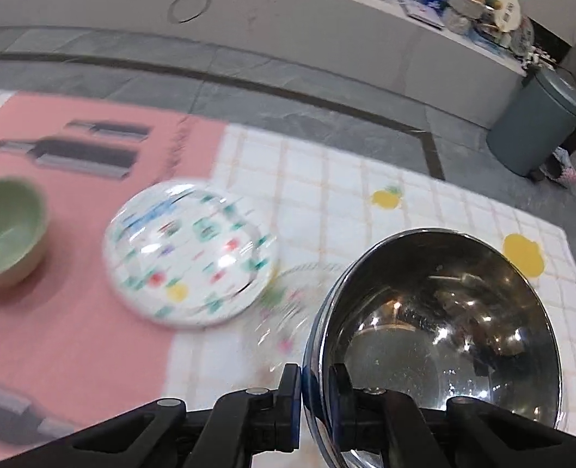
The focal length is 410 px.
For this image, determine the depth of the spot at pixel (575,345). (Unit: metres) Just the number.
0.416
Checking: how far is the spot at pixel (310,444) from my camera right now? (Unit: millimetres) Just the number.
277
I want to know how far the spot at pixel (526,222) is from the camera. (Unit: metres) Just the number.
0.526
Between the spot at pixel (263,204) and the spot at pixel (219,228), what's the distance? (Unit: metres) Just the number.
0.057
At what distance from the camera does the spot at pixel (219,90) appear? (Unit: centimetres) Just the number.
117.0
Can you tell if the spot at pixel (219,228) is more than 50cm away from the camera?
nope
